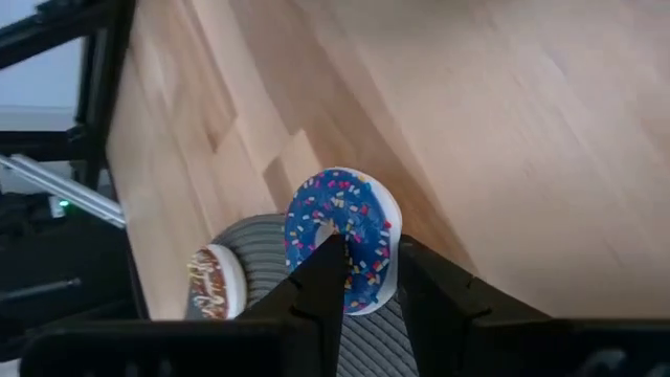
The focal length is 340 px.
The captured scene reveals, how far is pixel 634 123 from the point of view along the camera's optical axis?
0.240 ft

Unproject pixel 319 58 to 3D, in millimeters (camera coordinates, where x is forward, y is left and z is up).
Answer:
(140, 9, 54)

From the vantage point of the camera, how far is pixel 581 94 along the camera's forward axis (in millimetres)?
79

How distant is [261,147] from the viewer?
0.589 ft

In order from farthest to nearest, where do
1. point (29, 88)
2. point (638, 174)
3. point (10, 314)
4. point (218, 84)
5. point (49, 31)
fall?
point (10, 314)
point (29, 88)
point (49, 31)
point (218, 84)
point (638, 174)

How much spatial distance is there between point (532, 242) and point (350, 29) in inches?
3.72

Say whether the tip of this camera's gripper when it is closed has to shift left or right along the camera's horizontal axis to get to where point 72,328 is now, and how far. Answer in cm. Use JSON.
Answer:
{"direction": "left", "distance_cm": 3.9}

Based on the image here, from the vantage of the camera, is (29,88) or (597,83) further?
(29,88)

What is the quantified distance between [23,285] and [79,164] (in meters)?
0.236

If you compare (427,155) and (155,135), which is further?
(155,135)

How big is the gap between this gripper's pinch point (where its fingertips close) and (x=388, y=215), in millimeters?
15

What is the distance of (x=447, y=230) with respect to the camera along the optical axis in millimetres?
108

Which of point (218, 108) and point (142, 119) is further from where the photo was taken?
point (142, 119)

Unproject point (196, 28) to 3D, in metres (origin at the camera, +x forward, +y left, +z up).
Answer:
(0.217, 0.094, 0.104)

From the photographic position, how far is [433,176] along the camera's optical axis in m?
0.109

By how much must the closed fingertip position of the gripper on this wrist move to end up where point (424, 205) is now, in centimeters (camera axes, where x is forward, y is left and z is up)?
(0.4, -1.6, 1.4)

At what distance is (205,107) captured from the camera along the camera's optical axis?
22.1 centimetres

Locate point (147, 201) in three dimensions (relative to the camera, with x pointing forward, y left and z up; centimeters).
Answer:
(33.8, 19.5, -1.1)

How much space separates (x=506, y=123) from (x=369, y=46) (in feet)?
0.184

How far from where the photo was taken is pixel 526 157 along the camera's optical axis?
0.089 meters

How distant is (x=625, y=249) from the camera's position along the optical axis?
77 millimetres

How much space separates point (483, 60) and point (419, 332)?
74mm

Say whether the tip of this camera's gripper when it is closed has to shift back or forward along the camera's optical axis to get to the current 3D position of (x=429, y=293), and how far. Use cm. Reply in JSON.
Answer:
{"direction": "back", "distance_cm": 3.4}

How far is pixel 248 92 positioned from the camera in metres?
0.182

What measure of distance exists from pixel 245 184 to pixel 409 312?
0.134m

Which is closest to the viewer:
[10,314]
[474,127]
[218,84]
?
[474,127]

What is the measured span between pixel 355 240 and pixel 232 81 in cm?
13.4
